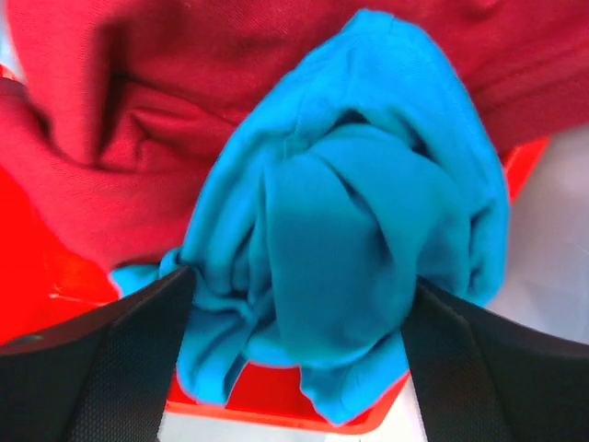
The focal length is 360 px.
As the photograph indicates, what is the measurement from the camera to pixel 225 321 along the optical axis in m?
0.14

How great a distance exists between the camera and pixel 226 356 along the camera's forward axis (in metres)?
0.14

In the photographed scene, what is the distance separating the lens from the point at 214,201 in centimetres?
12.6

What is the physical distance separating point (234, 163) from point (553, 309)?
0.901 feet

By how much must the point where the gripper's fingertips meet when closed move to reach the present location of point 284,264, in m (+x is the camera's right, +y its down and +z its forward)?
(-0.002, -0.006, -0.031)

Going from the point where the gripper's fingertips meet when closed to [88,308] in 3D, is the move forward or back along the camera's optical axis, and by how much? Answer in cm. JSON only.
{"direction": "forward", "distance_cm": 14.0}

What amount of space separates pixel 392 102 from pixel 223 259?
0.08 metres

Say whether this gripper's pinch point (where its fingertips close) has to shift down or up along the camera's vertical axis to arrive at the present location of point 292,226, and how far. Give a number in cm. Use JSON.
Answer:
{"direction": "up", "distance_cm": 1.9}

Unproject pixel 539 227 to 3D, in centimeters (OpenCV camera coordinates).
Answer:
(16.8, 0.2, 24.5)

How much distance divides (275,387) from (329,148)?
22.0cm

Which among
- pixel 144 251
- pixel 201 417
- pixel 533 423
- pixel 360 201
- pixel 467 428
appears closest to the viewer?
pixel 533 423

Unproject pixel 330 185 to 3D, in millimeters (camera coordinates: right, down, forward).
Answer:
(11, -12, 114)

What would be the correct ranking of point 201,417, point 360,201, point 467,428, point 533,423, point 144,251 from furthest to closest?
1. point 201,417
2. point 144,251
3. point 360,201
4. point 467,428
5. point 533,423

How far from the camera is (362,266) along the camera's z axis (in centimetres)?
12.1

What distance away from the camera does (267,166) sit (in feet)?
0.39

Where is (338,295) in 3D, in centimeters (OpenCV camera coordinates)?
(1.5, 2.4, 12.3)

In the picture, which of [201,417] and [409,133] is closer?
[409,133]

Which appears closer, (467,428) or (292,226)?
(467,428)

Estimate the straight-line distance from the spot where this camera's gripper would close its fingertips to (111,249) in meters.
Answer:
0.09

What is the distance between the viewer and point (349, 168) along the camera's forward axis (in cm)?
11.2

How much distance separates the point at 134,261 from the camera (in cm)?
17.2

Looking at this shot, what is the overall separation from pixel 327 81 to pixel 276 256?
0.194 ft

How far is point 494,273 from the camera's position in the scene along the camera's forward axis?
0.436ft

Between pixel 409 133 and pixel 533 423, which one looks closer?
pixel 533 423

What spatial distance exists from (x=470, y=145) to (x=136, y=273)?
0.493 ft

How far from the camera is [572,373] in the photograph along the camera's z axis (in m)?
0.05

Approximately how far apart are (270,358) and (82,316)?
70mm
